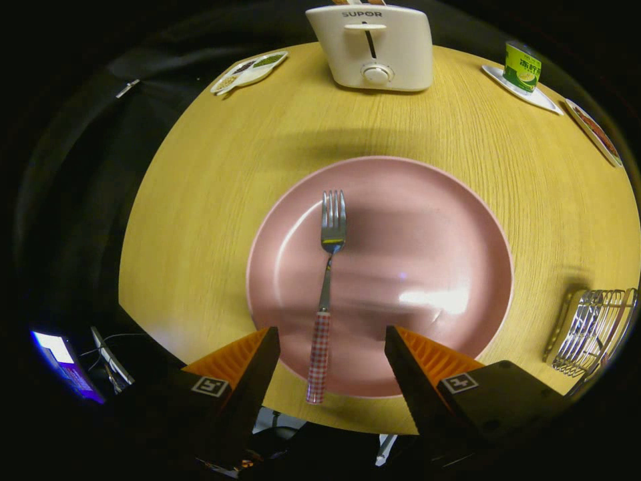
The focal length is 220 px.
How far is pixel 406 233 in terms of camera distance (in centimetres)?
16.3

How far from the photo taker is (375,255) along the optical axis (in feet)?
0.55

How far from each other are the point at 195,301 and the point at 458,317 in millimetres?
264

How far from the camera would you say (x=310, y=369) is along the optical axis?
0.447 ft

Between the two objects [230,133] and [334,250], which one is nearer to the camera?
[334,250]

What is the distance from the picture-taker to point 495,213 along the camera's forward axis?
0.480 ft

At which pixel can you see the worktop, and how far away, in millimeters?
(220,174), 241 millimeters

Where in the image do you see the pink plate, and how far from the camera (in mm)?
[435, 220], 157 mm

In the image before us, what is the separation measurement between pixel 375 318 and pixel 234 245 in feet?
0.51

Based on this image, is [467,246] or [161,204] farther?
[161,204]

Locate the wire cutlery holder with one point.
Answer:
(595, 331)

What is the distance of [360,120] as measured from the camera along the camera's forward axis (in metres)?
0.20

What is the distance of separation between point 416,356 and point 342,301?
8.2cm

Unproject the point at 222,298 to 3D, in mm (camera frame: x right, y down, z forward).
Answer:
(-104, 68, 205)

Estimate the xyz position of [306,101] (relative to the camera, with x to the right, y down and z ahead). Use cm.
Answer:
(-2.1, -20.9, 23.3)

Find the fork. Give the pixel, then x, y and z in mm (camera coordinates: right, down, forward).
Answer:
(326,294), at (4, 48, 166)

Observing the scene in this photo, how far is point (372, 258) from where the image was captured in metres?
0.17

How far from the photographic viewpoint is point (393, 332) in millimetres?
126

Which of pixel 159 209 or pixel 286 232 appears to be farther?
pixel 159 209

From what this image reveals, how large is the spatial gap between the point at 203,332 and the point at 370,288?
0.640ft

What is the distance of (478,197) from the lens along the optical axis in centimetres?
12.8
